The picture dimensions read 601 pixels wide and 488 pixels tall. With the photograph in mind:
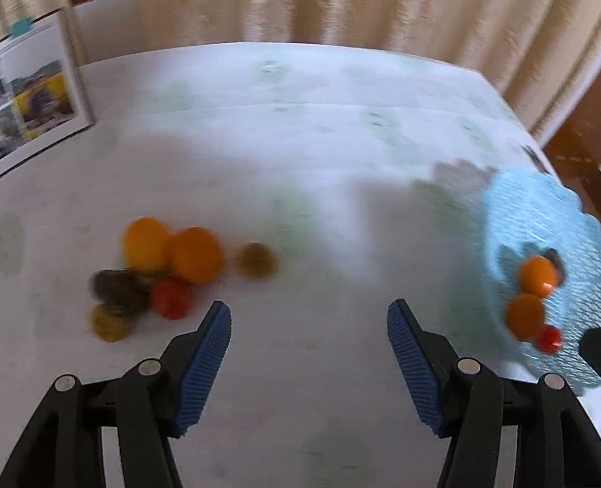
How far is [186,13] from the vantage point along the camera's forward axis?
44.5cm

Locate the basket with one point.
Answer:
(579, 241)

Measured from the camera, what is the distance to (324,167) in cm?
27.2

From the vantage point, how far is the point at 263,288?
215 millimetres

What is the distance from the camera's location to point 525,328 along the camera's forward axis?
0.621 feet

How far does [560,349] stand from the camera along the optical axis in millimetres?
197

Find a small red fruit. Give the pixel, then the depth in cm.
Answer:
[549, 339], 19.2 cm

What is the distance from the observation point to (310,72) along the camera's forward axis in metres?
0.34

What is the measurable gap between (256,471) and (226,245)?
16.1cm

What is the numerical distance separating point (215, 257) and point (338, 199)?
0.12 meters

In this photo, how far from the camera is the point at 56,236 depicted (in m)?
0.21

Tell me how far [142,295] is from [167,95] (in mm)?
237

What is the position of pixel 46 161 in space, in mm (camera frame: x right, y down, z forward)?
(-274, -83, 242)

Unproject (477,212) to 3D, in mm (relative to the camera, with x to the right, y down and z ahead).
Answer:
(175, -29, 270)

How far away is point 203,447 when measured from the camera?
160mm

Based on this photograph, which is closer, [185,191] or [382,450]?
[382,450]

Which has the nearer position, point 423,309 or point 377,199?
point 423,309

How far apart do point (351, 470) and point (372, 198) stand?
0.22 metres
